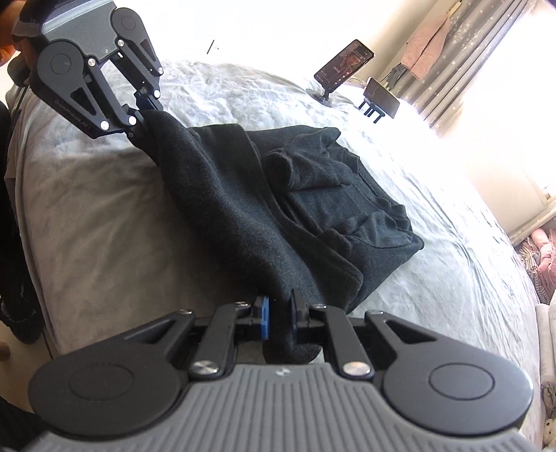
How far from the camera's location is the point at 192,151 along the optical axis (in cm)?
17.4

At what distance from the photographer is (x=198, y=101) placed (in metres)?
0.343

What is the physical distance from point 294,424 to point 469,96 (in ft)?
8.610

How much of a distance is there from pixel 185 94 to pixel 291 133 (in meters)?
0.174

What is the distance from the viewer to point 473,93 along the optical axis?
62.67 inches

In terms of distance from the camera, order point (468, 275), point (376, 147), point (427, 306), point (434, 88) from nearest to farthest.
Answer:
point (427, 306) → point (468, 275) → point (376, 147) → point (434, 88)

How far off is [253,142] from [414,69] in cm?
219.9

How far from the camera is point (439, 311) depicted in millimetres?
353

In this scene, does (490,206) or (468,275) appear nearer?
(468,275)

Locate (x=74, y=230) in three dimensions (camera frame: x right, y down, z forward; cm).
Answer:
(-17.3, 0.0, 16.5)

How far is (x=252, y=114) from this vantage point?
40.1 centimetres

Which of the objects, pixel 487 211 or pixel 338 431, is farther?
pixel 487 211

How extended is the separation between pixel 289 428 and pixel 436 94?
102.12 inches

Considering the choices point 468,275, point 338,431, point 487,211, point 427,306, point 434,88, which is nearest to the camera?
point 338,431

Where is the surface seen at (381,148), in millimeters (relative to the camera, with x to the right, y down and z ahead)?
(264, -215, 620)

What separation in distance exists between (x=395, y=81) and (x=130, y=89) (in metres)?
2.460

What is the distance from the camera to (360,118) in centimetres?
68.5

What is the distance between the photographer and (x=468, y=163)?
191.6cm

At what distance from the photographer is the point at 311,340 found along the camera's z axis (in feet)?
0.310

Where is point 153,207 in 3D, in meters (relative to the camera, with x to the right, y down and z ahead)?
(-0.116, -0.021, 0.214)

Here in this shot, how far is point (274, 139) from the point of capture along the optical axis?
13.14 inches

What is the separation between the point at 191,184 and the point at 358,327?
0.130 m

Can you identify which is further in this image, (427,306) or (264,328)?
(427,306)
